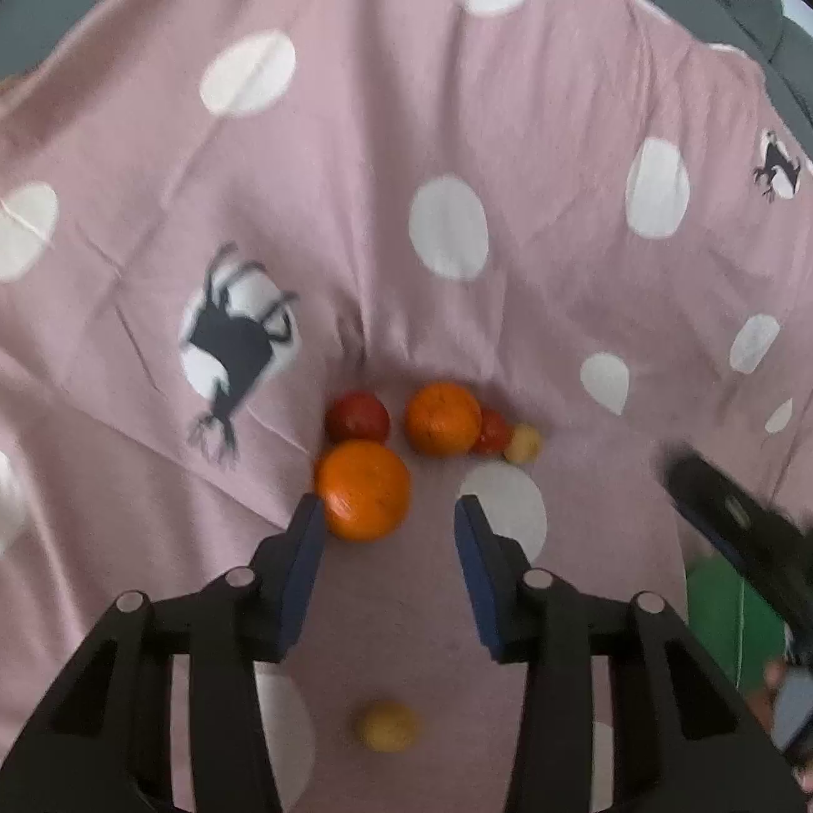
If every pixel's x is replaced by image width minus x, does the orange at pixel [362, 481] then sit to the right or left of the red fruit at pixel [494, 438]?
Options: left | right
=> right
If you slide a card upward over the picture from the bottom, which of the orange at pixel [362, 481] or the pale yellow fruit at pixel [386, 727] disappears later?
Options: the orange | the pale yellow fruit
=> the orange
If a ripple spread out evenly in all directions from the camera, which object would it pass first, the pale yellow fruit at pixel [386, 727] or the red fruit at pixel [494, 438]?
Options: the red fruit | the pale yellow fruit
=> the pale yellow fruit
Suppose the photo is turned upside down. Does the pale yellow fruit at pixel [386, 727] end up nearer the bottom than the orange at pixel [362, 481]?
Options: no | yes
=> no
If the pale yellow fruit at pixel [386, 727] were put where the red fruit at pixel [494, 438] is and the red fruit at pixel [494, 438] where the pale yellow fruit at pixel [386, 727] is, would the red fruit at pixel [494, 438] be moving away from the camera?
Options: yes | no
=> no
True or false: from the camera, it is false that the red fruit at pixel [494, 438] is left of the orange at pixel [362, 481]?
Options: true | false
=> true
